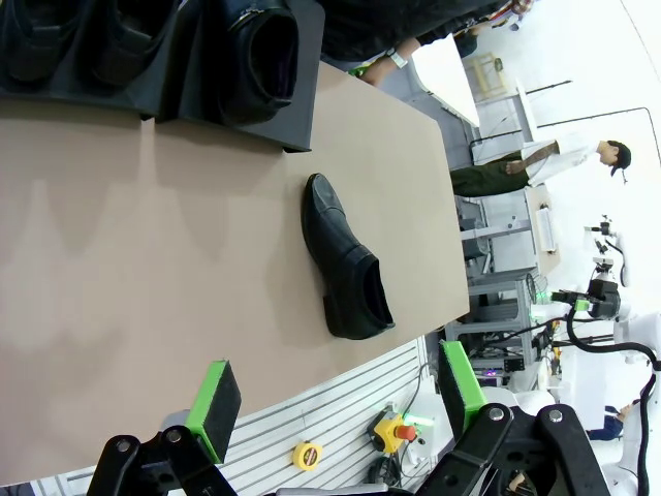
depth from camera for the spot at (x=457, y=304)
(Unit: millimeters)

1006

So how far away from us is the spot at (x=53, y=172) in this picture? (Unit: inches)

12.4

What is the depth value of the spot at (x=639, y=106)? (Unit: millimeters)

2917

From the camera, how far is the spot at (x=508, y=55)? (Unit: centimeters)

383.0

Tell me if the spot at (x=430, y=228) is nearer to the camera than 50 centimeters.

no

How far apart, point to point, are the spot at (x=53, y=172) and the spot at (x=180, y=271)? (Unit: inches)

7.5

